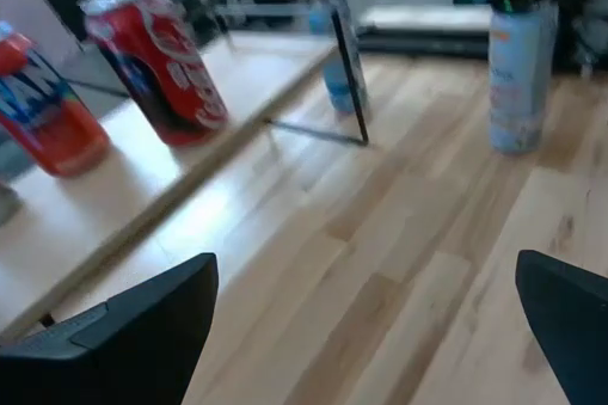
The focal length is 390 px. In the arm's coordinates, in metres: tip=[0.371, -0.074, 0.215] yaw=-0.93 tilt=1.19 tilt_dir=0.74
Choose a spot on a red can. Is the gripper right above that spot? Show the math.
Red can: at (135, 26)
Spot straight below the gripper: below the image
Offset right in the image ≈ -0.146 m
Offset up in the image ≈ 0.216 m
Image right, in the arm's axes = (cos(yaw), sin(yaw)) = (cos(-0.93), sin(-0.93)) = (0.598, -0.802)
Image up, in the arm's axes = (-sin(yaw), cos(yaw)) = (0.802, 0.598)
Move = offset right × image right + offset up × image up = -0.146 × (0.598, -0.802) + 0.216 × (0.802, 0.598) = (0.086, 0.246) m
New position = tip + move = (0.371, -0.074) + (0.086, 0.246) = (0.457, 0.172) m
Length of the move = √(0.086² + 0.246²) = 0.261 m
Lined up (within 0.02 m)? 0.261 ≥ 0.02, so no
